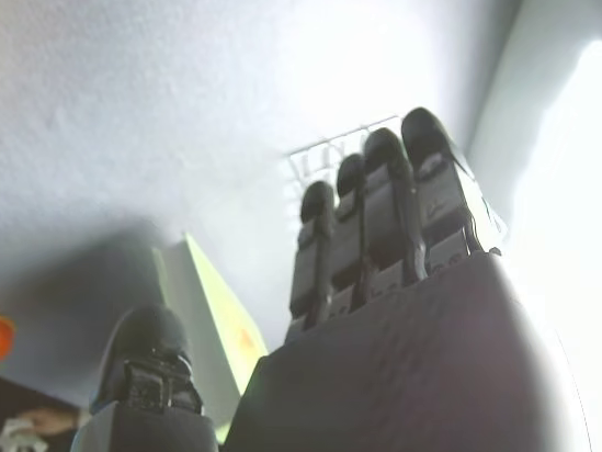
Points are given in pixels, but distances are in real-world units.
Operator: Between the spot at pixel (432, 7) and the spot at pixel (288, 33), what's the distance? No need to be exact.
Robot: 128 mm
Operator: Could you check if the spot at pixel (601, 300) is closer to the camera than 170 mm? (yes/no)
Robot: No
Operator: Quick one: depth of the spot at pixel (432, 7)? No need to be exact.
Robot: 302 mm
